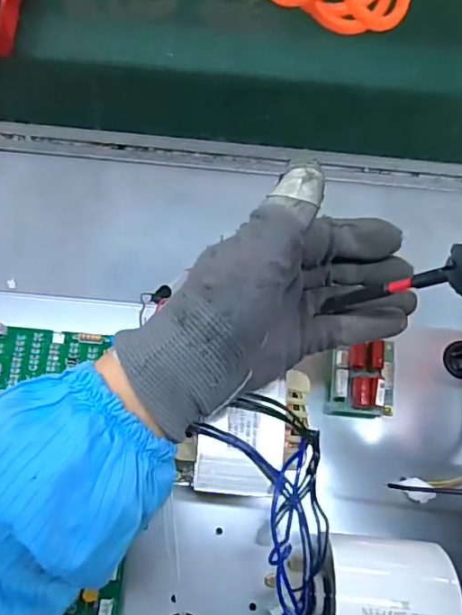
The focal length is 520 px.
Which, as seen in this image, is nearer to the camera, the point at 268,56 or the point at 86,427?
the point at 86,427

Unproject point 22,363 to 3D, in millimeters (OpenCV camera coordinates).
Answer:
(-156, 42, 380)

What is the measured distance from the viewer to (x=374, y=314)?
0.294m

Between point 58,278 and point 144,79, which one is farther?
point 144,79

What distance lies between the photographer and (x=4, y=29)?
75.3 cm

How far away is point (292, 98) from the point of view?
787 millimetres

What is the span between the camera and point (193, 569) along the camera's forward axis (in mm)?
366

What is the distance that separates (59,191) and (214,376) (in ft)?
1.762

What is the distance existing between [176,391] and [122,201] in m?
0.524

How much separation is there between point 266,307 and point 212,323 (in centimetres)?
2.8

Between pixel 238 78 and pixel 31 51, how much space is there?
0.305m

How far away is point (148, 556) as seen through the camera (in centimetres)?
36.6

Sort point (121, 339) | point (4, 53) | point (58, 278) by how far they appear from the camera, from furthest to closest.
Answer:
point (4, 53)
point (58, 278)
point (121, 339)

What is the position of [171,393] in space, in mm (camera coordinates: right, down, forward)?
(-28, 40, 239)

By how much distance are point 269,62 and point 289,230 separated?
64.3cm

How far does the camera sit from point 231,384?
253 millimetres

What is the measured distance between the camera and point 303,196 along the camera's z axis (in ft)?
0.797

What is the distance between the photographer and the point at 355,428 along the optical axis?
592mm

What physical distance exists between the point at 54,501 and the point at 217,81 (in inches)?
28.31

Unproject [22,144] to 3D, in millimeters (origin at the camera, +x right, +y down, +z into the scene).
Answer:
(-294, -227, 735)

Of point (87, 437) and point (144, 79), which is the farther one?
point (144, 79)

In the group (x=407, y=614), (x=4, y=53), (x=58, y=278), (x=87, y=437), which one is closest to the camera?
(x=87, y=437)

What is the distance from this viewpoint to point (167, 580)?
36.2cm
